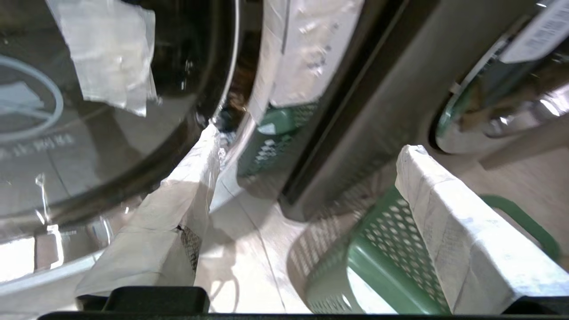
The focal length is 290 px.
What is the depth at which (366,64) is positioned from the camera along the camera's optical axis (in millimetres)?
301

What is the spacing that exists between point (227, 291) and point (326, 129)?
16.98 inches

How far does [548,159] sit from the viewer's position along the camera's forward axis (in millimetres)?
1126

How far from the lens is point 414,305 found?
687 mm

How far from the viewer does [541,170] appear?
3.563ft

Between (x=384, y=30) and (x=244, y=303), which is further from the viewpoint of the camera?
(x=244, y=303)

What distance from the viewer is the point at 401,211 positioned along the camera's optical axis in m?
0.57

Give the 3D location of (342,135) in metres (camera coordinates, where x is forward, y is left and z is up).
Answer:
(0.398, -0.080, 0.039)

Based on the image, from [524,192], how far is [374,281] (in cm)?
71.9

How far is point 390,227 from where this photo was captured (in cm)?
61.2

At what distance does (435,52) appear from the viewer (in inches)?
11.15

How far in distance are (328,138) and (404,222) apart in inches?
11.44

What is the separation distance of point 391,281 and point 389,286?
0.01 m

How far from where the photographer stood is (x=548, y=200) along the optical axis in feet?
3.32

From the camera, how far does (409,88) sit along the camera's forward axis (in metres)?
0.33

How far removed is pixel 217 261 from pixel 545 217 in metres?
1.08

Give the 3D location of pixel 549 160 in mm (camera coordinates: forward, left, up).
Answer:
(1128, -1051, 14)

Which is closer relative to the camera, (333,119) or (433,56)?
(433,56)

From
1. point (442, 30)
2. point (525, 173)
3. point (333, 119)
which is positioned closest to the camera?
point (442, 30)

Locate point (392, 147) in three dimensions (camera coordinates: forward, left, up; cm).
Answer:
(46.6, -17.6, 2.7)

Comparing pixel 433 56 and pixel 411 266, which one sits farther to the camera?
pixel 411 266

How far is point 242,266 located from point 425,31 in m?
0.57

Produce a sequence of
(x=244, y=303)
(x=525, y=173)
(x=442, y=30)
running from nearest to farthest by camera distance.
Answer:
1. (x=442, y=30)
2. (x=244, y=303)
3. (x=525, y=173)
